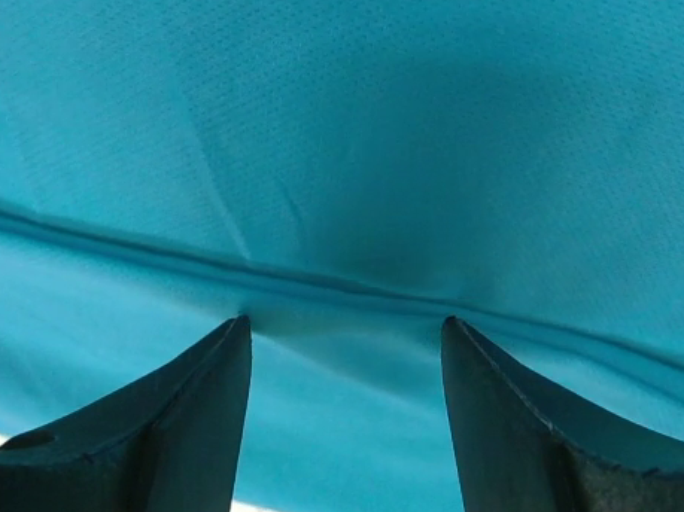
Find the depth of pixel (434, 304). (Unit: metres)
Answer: 0.151 m
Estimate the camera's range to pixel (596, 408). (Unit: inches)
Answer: 3.5 in
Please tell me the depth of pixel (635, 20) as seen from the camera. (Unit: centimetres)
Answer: 9.8 cm
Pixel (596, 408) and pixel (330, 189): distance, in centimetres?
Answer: 7.1 cm
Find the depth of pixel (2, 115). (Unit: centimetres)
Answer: 13.0 cm
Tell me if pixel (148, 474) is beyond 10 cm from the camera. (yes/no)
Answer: No
